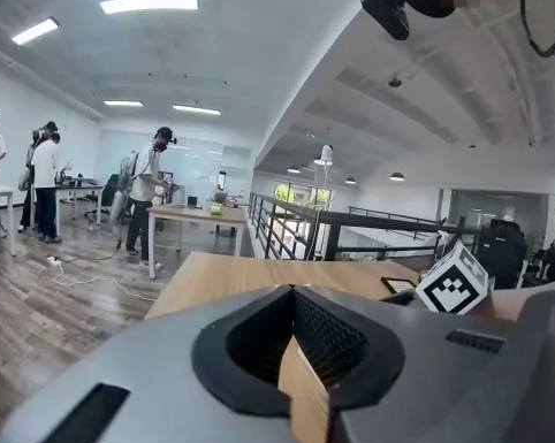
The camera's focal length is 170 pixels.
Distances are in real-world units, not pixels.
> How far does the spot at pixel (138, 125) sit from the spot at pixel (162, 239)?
Estimated: 3.89m.
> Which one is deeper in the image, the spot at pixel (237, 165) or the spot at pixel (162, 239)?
The spot at pixel (237, 165), I'd say.
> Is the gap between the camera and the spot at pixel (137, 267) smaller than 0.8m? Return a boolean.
false
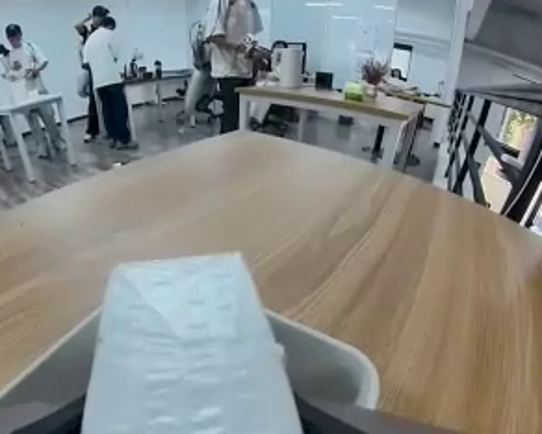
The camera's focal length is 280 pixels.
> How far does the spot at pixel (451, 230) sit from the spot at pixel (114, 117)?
Estimated: 3.37m.
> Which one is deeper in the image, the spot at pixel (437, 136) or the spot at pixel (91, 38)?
The spot at pixel (437, 136), I'd say.
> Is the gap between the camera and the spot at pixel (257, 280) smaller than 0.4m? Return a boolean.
true
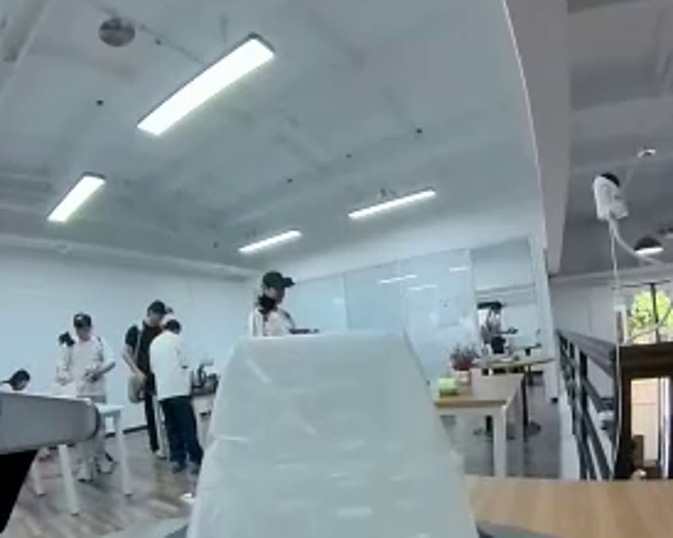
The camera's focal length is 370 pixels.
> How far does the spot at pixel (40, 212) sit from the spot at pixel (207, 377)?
Estimated: 3.32m.
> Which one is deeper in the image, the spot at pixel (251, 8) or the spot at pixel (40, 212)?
The spot at pixel (40, 212), I'd say.
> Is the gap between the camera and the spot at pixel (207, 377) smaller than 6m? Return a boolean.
true
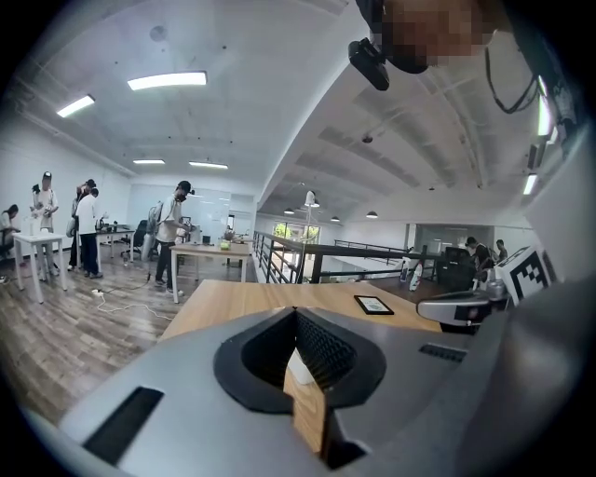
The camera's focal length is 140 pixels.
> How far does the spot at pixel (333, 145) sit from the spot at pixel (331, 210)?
Estimated: 3.33m.
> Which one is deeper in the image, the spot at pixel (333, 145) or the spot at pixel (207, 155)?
The spot at pixel (207, 155), I'd say.
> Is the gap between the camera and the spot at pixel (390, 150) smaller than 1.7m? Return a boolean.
false
